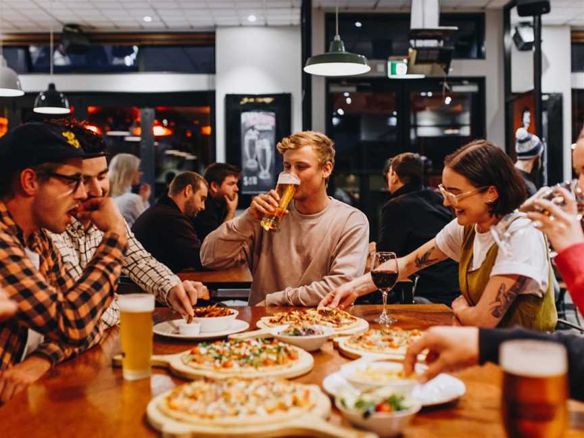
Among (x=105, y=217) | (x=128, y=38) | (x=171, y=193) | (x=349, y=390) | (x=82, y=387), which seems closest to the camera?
(x=349, y=390)

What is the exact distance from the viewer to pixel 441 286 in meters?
4.06

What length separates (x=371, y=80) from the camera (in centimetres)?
800

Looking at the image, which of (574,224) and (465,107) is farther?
(465,107)

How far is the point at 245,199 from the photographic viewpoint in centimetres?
834

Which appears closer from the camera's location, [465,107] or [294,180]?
[294,180]

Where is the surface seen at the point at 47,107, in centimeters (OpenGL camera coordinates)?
(-282, 128, -685)

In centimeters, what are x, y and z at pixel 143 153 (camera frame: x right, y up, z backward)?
(-218, 96, -872)

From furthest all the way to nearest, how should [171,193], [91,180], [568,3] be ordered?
1. [568,3]
2. [171,193]
3. [91,180]

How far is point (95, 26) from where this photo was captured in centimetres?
828

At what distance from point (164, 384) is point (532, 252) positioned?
1.36 metres

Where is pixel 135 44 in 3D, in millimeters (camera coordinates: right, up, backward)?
(-2257, 2520, -8562)

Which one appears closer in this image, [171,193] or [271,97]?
[171,193]

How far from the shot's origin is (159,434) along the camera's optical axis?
3.77 feet

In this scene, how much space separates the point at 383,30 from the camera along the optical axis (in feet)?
26.3

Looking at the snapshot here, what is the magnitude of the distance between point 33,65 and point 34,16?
1121 mm

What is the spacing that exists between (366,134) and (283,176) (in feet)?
18.5

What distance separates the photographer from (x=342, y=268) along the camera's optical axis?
2.78 m

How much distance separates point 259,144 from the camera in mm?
8266

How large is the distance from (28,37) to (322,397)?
872 cm

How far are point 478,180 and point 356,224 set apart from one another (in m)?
0.79

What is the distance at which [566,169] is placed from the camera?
7.84 metres

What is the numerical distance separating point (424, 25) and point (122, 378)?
5101 mm
